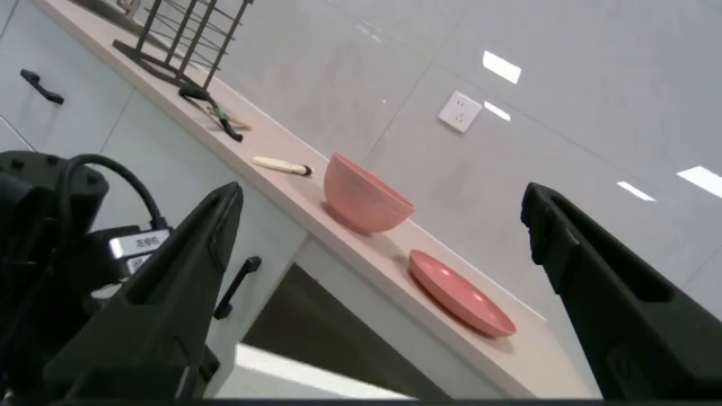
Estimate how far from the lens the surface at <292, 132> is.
I'd say 45.6 in.
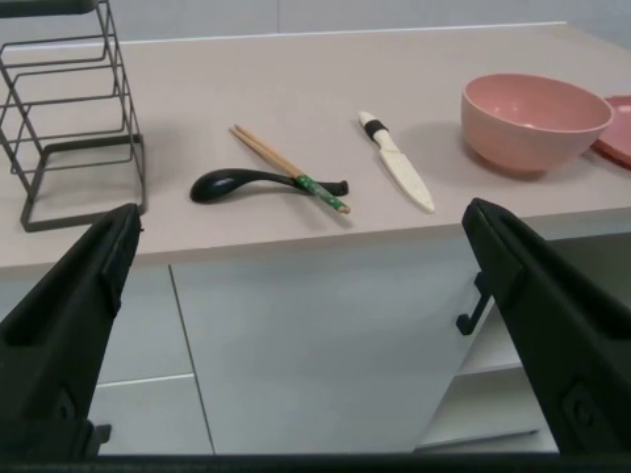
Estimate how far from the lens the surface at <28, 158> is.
I'd say 18.6 in.
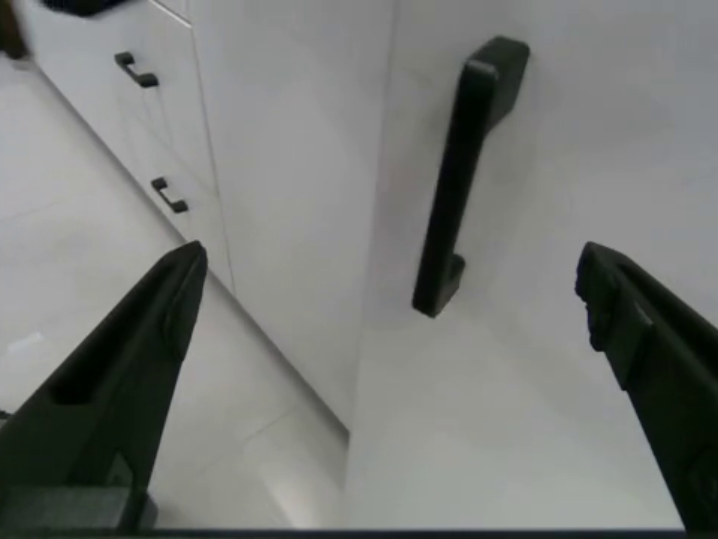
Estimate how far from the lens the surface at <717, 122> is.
I'd say 7.1 in.
